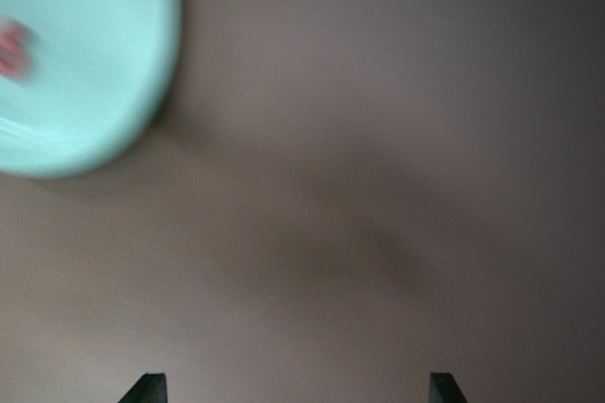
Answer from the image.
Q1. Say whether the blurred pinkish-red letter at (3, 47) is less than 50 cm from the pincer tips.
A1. yep

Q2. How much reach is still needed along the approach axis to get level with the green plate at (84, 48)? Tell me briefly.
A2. Approximately 10.9 cm.

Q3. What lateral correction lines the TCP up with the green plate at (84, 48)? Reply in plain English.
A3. 13.4 cm to the left to line up with the green plate at (84, 48).

